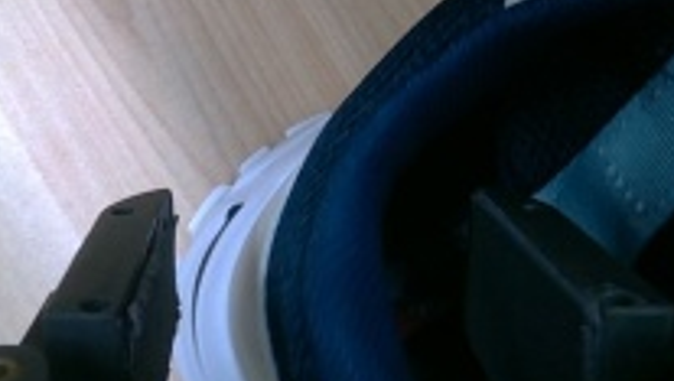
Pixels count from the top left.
I'm trying to figure out how much farther back the spot at 167,138 is than the sneaker @ 418,128. Any idea (m)? A rough figure will do. -> 0.07 meters
Can you tell how far the spot at 112,83 is from the camera (m)? A rough figure will do. -> 0.17 meters
